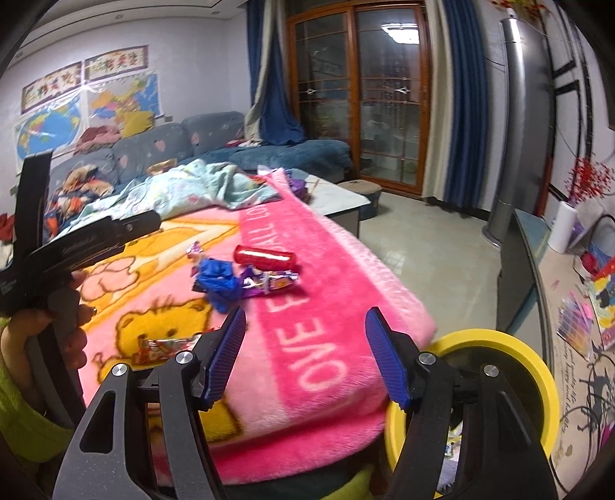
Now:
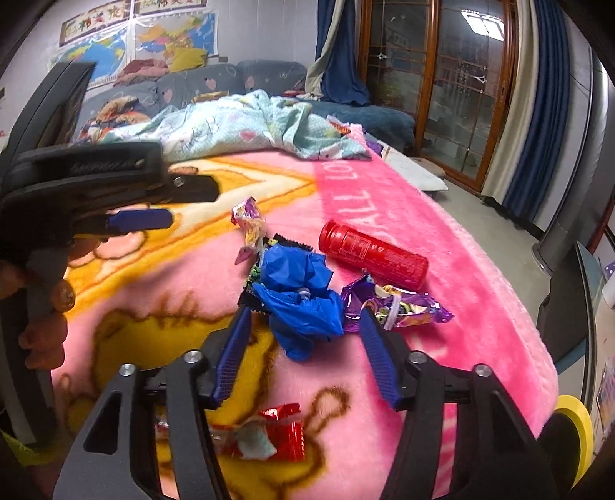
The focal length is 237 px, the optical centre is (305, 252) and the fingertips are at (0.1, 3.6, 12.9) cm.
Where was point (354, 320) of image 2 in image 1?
[249, 289]
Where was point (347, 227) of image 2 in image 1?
[247, 246]
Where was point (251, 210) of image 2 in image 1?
[197, 248]
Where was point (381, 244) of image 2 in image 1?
[265, 251]
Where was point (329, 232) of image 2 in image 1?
[237, 251]
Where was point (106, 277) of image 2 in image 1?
[117, 300]
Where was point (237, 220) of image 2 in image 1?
[190, 256]
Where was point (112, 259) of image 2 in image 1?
[118, 290]
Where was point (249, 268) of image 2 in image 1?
[196, 275]
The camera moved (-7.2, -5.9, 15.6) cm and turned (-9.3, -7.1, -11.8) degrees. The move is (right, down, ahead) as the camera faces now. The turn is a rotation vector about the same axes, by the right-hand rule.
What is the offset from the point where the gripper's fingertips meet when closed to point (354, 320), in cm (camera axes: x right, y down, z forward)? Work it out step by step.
Match in image 1: (249, 289)
Lens distortion: small
Corrected for the turn = (249, 289) rotated by (9.3, 7.1, 11.8) degrees = (277, 241)
Parallax in y = 241 - 320 = -79 px
Pixels from centre = 241 - 252 = -11 px
Depth = (focal length * move down - pixels from centre * move ahead) / parallax = (237 * (-5.9) - (-11) * 15.6) / (-79) = (-1398.3 - (-171.6)) / (-79) = -1226.7 / (-79) = 15.5 cm
Right of the camera ~ 3.4 cm
Down from the camera ~ 4.7 cm
Offset = (right, down, depth) - fingertips = (3.4, 4.7, 15.5) - (0.1, 3.6, 12.9) = (3.3, 1.1, 2.6) cm
If I closed now, would that point be between the fingertips? no
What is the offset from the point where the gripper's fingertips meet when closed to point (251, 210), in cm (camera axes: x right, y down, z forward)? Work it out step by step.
Match in image 1: (197, 248)
Lens distortion: too large to triangulate
Depth by eye ~ 22.8 cm
Right of the camera ~ -5.3 cm
Down from the camera ~ -4.2 cm
Offset = (right, down, depth) - fingertips = (-5.3, -4.2, 22.8) - (0.1, 3.6, 12.9) = (-5.4, -7.8, 9.9) cm
If I closed now, would that point be between the fingertips? no
